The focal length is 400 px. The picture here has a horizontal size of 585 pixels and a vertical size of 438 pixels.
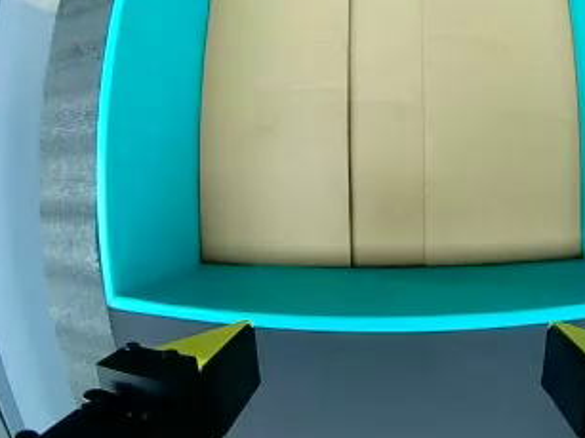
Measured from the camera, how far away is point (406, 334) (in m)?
0.347

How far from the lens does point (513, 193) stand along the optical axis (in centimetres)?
30.5

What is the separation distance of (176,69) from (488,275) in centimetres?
31.1

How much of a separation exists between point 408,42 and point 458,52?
0.045 metres

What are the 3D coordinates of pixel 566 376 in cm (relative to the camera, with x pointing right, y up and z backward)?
(6.8, -4.4, -8.2)

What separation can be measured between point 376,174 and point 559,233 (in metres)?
0.173

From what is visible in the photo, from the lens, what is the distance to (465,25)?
0.301m

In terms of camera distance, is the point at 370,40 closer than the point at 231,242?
Yes

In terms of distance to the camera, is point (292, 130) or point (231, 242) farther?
point (231, 242)

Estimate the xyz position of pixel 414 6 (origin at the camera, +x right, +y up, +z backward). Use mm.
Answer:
(101, 190, -312)

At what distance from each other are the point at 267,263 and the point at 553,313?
246 millimetres

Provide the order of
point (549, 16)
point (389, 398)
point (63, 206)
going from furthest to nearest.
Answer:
1. point (63, 206)
2. point (389, 398)
3. point (549, 16)

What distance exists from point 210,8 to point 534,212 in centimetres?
36.7

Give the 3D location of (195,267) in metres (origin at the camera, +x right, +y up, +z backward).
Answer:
(-0.092, -0.045, -0.368)

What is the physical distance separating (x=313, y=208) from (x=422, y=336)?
0.498 feet

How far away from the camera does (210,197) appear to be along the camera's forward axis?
0.377 meters

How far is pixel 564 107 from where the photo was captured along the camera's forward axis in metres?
0.285

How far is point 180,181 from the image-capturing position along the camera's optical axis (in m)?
0.345

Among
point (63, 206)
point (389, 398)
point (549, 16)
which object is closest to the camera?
point (549, 16)

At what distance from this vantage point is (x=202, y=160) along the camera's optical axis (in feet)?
1.236

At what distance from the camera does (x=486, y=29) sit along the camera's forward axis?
0.973ft

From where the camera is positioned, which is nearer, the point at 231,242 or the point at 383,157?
the point at 383,157

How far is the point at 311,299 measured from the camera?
0.842ft
